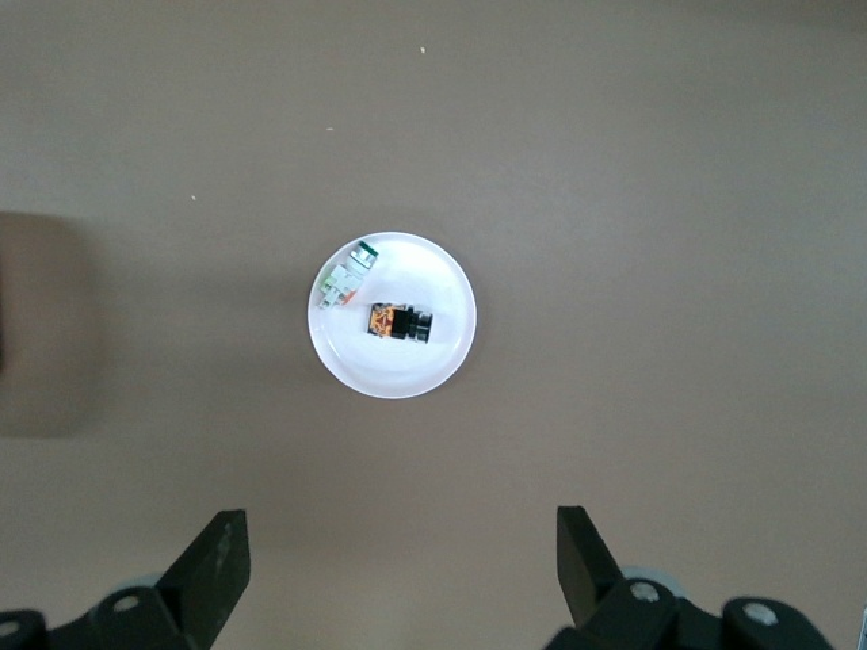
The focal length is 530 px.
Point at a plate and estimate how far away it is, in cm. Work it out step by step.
Position in the image: (413, 271)
Edges: (332, 255), (451, 374)
Size in pixels = √((451 − 332)² + (374 − 255)²) = 168 px
Real size ≈ 18.5 cm
Depth = focal length × real size ÷ size in pixels = 530 × 18.5 ÷ 168 = 58.4 cm
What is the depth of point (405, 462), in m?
0.616
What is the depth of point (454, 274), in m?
0.576
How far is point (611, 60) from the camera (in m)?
0.552
